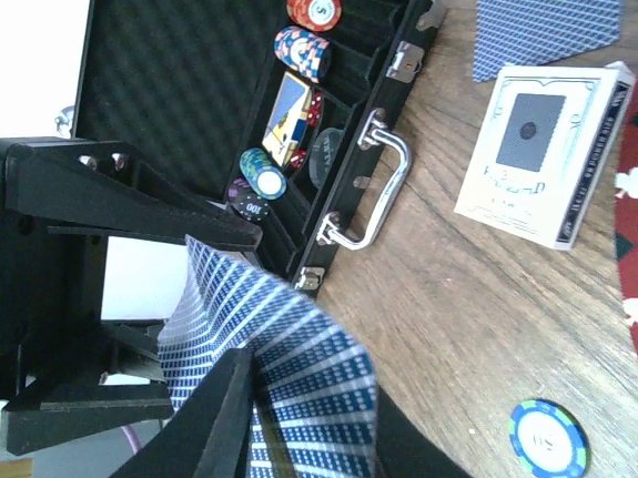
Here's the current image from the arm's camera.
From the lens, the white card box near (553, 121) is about 22.1 centimeters away.
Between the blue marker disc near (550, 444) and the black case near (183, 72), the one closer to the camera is the blue marker disc.
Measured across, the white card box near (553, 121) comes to 6.5 centimeters.
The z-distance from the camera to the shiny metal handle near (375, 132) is 34.0 centimeters.
